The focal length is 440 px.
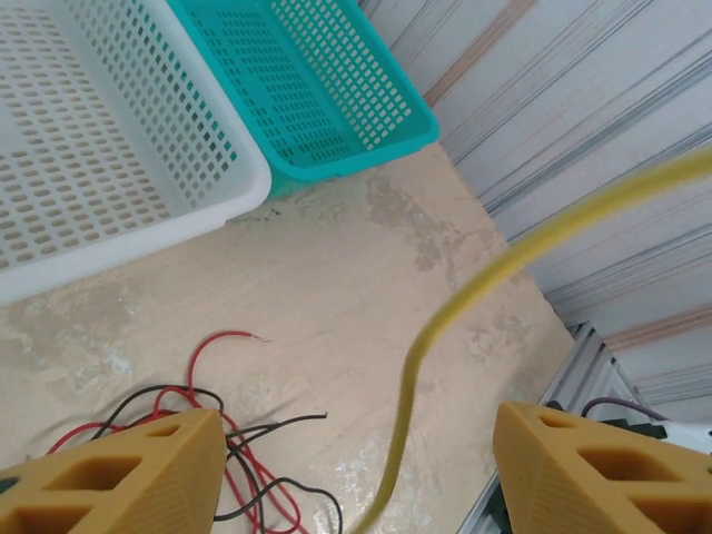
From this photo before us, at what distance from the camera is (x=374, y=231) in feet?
1.782

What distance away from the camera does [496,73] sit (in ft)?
2.256

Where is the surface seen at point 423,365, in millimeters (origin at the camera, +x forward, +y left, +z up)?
(495, -82, -115)

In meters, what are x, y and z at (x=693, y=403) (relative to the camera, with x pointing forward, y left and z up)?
(0.677, -0.540, -0.220)

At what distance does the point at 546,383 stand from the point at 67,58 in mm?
682

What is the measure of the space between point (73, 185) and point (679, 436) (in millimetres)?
579

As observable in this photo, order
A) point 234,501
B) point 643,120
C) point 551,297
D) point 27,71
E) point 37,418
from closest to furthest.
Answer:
point 37,418 < point 234,501 < point 27,71 < point 643,120 < point 551,297

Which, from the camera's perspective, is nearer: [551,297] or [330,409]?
[330,409]

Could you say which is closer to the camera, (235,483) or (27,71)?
(235,483)

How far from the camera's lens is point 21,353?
29.8 cm

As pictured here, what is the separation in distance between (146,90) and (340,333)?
0.295 m

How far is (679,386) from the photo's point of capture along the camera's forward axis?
0.681m

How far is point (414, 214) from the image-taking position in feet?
1.978

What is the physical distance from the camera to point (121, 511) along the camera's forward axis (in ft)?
0.184

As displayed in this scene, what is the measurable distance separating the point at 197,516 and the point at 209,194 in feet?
1.099

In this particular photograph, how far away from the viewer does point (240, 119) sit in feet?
1.170

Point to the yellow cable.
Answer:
(445,323)

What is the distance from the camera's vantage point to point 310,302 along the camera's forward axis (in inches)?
17.62
